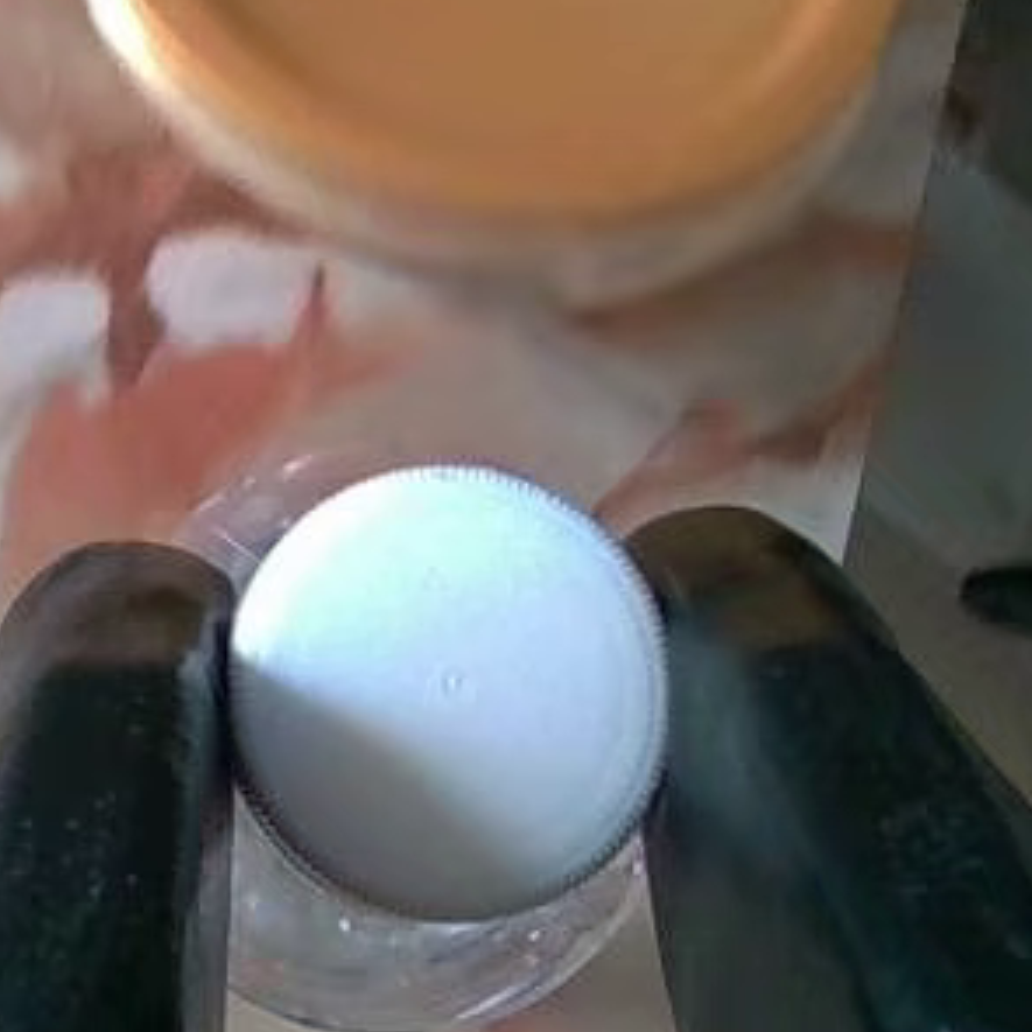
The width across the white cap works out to 2.5 cm.
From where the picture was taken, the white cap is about 8.4 cm away.
